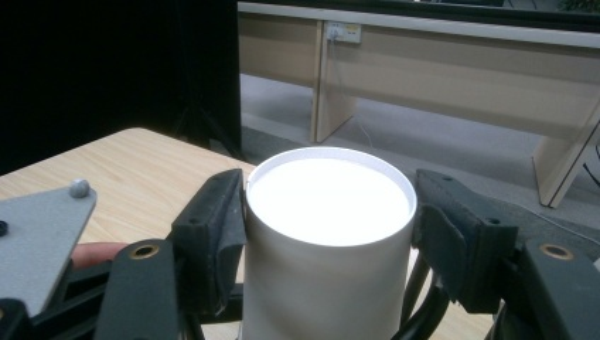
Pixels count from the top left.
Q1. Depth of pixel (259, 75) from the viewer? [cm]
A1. around 174.9 cm

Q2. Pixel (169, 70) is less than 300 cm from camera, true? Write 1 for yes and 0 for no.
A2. 1

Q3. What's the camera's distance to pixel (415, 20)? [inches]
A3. around 47.5 in

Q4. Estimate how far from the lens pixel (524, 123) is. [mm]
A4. around 1223 mm

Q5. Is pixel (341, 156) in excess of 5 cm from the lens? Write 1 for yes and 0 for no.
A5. 1

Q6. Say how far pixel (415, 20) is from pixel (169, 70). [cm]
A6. around 103.4 cm

